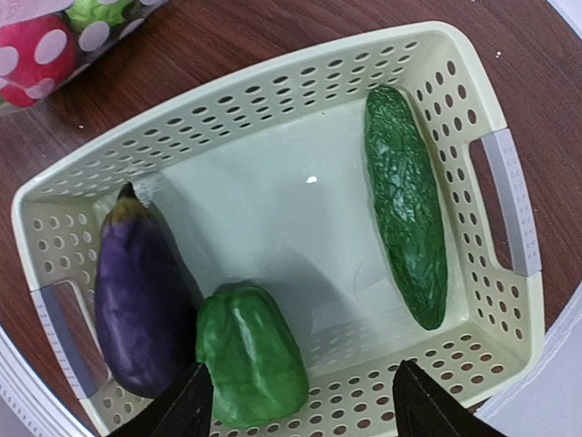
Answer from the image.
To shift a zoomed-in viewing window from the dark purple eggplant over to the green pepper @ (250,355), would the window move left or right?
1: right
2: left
1
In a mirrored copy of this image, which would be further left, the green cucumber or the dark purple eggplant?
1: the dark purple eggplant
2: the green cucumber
2
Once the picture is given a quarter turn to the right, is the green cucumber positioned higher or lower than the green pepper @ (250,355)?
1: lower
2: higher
1
